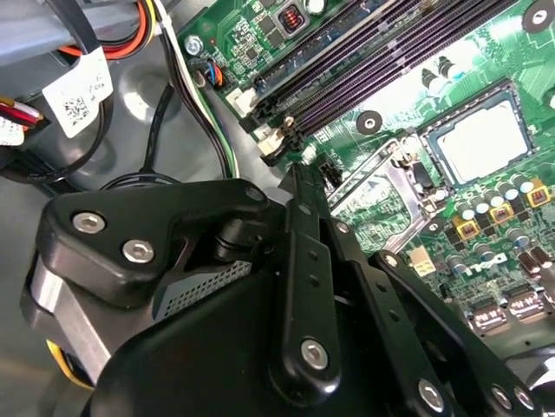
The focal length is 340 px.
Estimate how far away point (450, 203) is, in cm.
18.5
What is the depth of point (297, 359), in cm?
6.0
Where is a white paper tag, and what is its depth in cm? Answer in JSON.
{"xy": [74, 95], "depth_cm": 8.0}
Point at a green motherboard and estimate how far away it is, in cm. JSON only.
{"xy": [453, 138], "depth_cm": 15.8}
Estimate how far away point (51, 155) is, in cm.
18.8
